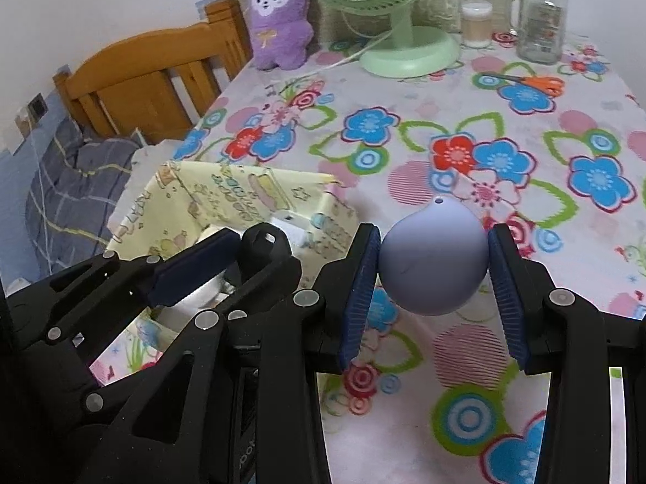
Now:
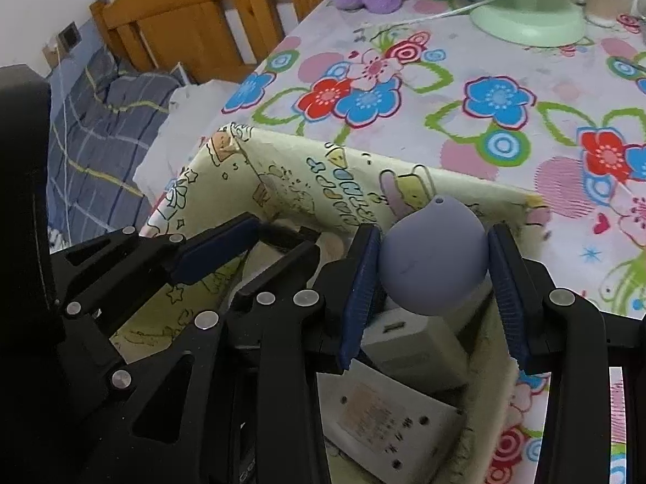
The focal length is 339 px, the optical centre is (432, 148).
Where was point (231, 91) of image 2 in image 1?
[177, 146]
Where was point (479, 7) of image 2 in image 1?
[365, 53]
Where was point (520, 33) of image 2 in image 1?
[397, 68]
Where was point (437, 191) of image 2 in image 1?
[280, 184]
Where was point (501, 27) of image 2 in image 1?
[380, 67]
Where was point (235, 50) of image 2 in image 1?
[183, 113]
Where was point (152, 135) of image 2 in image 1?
[119, 193]
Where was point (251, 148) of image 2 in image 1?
[183, 175]
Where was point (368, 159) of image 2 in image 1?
[241, 169]
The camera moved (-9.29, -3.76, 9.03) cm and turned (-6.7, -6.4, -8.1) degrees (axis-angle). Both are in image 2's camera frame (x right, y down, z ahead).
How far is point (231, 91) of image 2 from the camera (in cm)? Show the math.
In image 1: (177, 146)
Lens distortion: too large to triangulate
Estimated depth ≈ 48.2 cm
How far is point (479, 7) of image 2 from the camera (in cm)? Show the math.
In image 1: (365, 53)
Lens distortion: too large to triangulate
Estimated depth ≈ 45.2 cm
